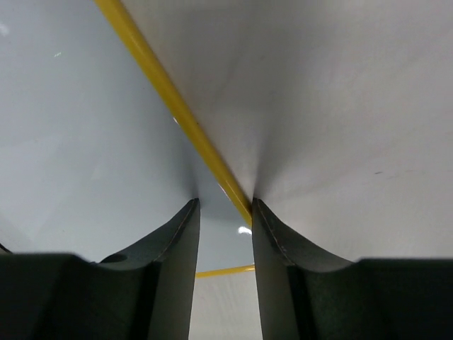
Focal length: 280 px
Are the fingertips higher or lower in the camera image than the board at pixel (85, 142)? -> The fingertips are lower in the camera image.
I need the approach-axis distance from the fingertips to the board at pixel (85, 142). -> 0.024 metres or so.
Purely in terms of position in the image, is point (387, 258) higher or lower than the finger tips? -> Point (387, 258) is lower in the image.
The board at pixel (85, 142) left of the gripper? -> Yep
